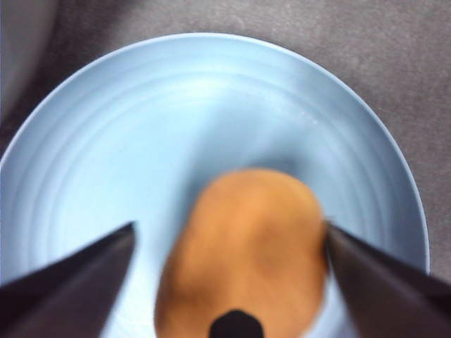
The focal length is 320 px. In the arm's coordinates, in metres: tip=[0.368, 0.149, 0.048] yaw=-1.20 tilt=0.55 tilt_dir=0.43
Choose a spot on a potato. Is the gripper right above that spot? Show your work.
Potato: at (246, 246)
Going straight down, the gripper lands at: (230, 229)
Gap right in the image: about 0.005 m
Gap up in the image: about -0.005 m
Image right, in the arm's axes = (cos(yaw), sin(yaw)) = (cos(-1.20), sin(-1.20)) = (0.362, -0.932)
Image up, in the arm's axes = (-sin(yaw), cos(yaw)) = (0.932, 0.362)
Move = gap right * image right + gap up * image up = 0.005 * (0.362, -0.932) + (-0.005) * (0.932, 0.362) = (-0.003, -0.006) m
Goal = tip + move = (0.368, 0.149) + (-0.003, -0.006) = (0.365, 0.143) m
Length of the move = sqrt((-0.003)^2 + (-0.006)^2) = 0.007 m
Lined up (within 0.02 m)? 0.007 < 0.02, so yes
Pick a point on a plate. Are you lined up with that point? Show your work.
Plate: at (175, 141)
Going straight down, the gripper lands at: (230, 229)
Gap right in the image: about -0.031 m
Gap up in the image: about 0.045 m
Image right, in the arm's axes = (cos(yaw), sin(yaw)) = (cos(-1.20), sin(-1.20)) = (0.362, -0.932)
Image up, in the arm's axes = (-sin(yaw), cos(yaw)) = (0.932, 0.362)
Move = gap right * image right + gap up * image up = -0.031 * (0.362, -0.932) + 0.045 * (0.932, 0.362) = (0.031, 0.045) m
Goal = tip + move = (0.368, 0.149) + (0.031, 0.045) = (0.399, 0.194) m
Length of the move = sqrt(0.031^2 + 0.045^2) = 0.055 m
Lined up (within 0.02 m)? 0.055 >= 0.02, so no
